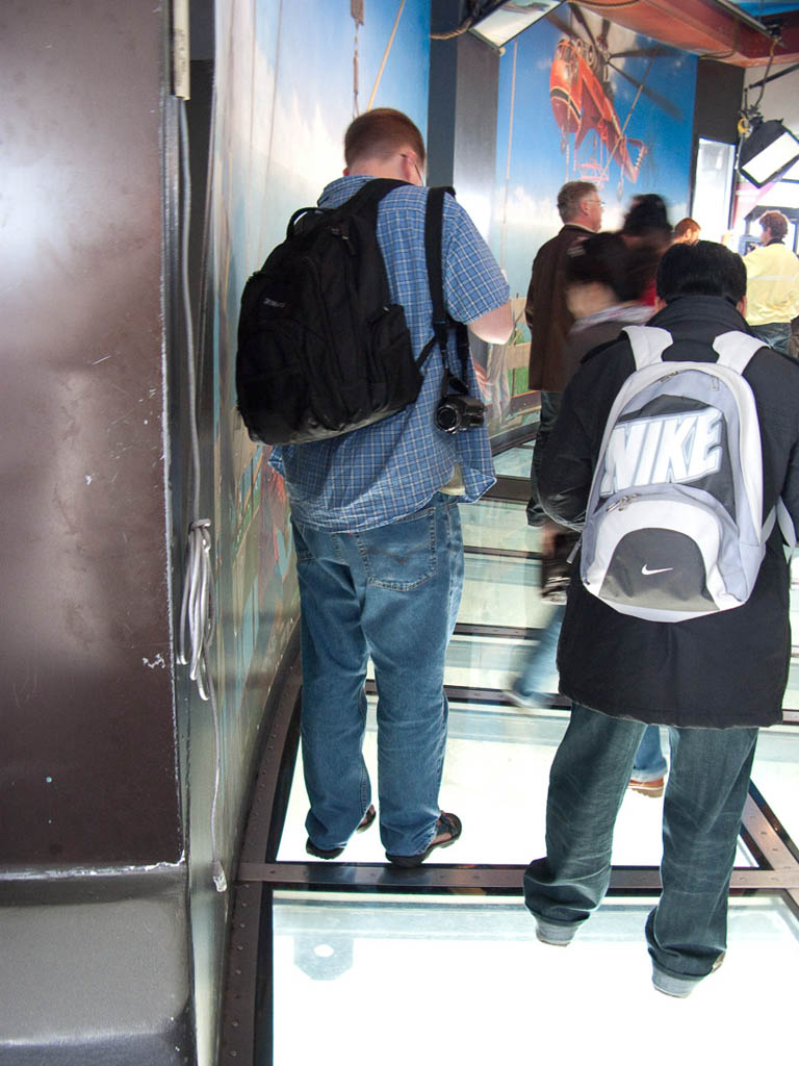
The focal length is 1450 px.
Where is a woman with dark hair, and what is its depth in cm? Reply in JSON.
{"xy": [593, 325], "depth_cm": 394.2}
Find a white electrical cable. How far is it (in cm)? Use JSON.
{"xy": [200, 536], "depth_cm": 256.7}
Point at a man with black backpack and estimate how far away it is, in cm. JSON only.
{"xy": [393, 529], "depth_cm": 333.4}
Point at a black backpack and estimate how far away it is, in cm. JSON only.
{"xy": [327, 327], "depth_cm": 313.8}
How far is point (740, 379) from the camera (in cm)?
295.3
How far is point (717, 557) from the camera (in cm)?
295.0
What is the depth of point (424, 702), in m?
3.563
